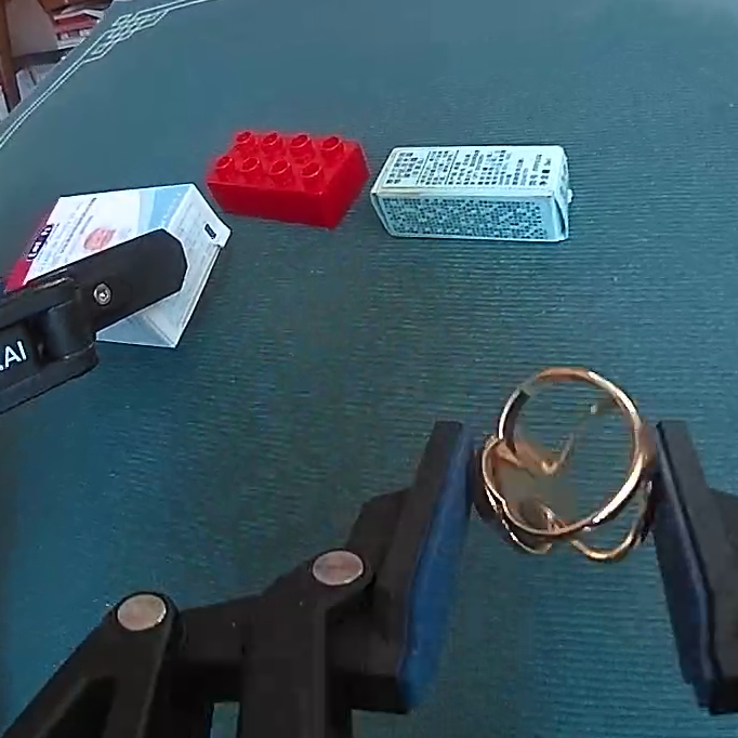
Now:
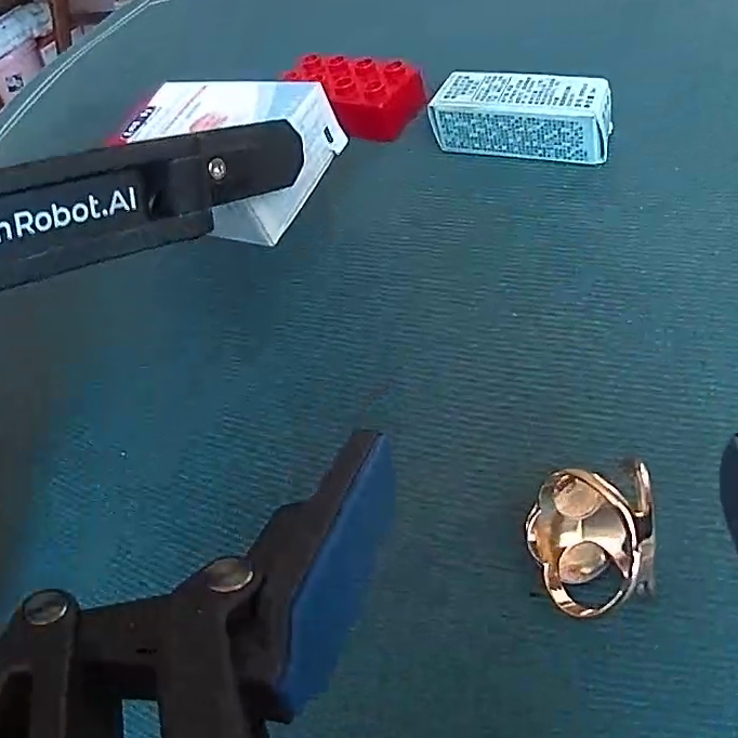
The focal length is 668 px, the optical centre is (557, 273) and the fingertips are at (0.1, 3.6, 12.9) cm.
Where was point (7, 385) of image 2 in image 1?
out of view
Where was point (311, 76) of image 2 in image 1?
[246, 159]
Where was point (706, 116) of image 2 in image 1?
[671, 167]
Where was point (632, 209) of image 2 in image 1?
[601, 291]
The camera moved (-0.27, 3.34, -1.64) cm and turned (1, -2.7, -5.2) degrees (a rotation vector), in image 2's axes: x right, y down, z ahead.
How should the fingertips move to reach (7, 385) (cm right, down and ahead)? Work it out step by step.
Same point in image 1: out of view, so can't triangulate
Depth ≈ 18.6 cm
Right of the camera ≈ -20.8 cm
Down from the camera ≈ 4.3 cm
Offset = (right, down, depth) − fingertips = (-20.8, 4.3, 18.6) − (0.1, 3.6, 12.9) = (-20.9, 0.7, 5.7) cm
Would closing now pinch that exact spot? no
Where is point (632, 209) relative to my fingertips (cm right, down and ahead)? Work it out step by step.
Same point in image 1: (601, 291)
Lens distortion: small
Corrected for the turn = (601, 291) rotated by (-1, 2.7, 5.2) degrees = (630, 308)
Shift in y = 308 − 209 = 99 px
Pixels from centre = 308 − 273 = 35 px
Depth = (focal length × move down − pixels from centre × move ahead) ÷ shift = (668 × 3.34 − 35 × (-1.64)) ÷ 99 = (2231.12 − (-57.4)) ÷ 99 = 2288.52 ÷ 99 = 23.1 cm
Right of the camera = (x − centre x) × depth ÷ focal length = (632 − 557) × 23.1 ÷ 668 = 2.6 cm
Down from the camera = (y − centre y) × depth ÷ focal length = (209 − 273) × 23.1 ÷ 668 = -2.2 cm
Offset = (right, down, depth) − fingertips = (2.6, -2.2, 23.1) − (0.1, 3.6, 12.9) = (2.5, -5.8, 10.2) cm
Would closing now pinch that exact spot? no
